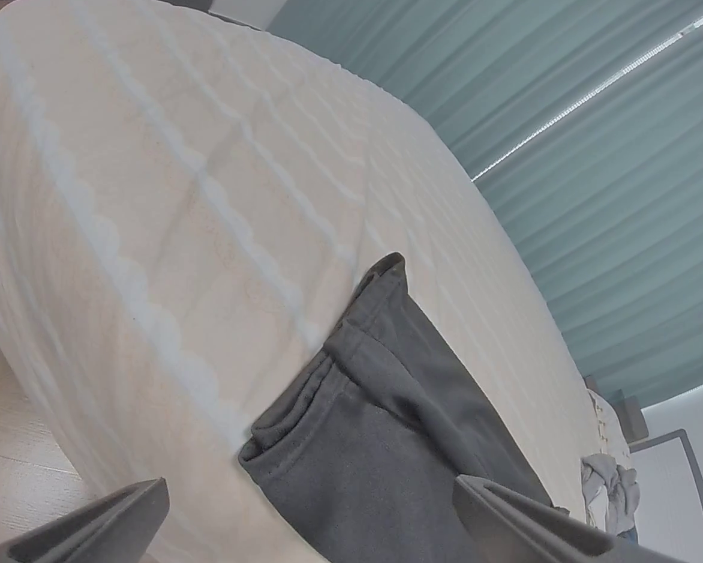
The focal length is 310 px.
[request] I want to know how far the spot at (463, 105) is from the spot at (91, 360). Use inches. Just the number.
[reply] 71.9
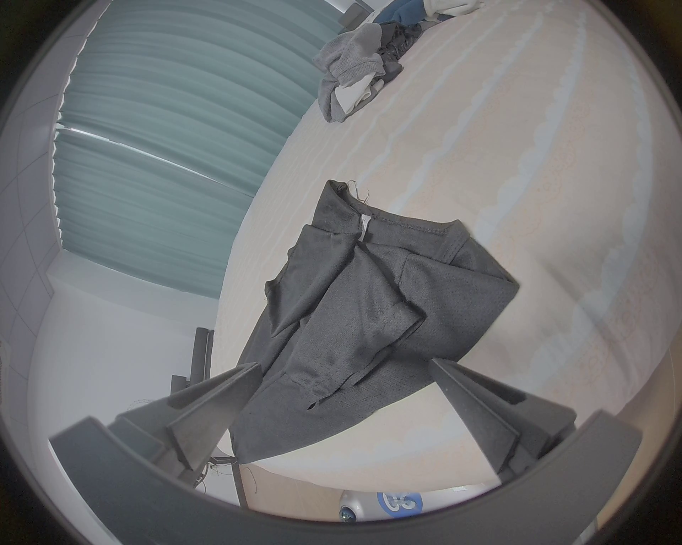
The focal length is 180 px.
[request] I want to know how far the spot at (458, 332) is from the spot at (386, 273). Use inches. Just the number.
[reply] 2.6
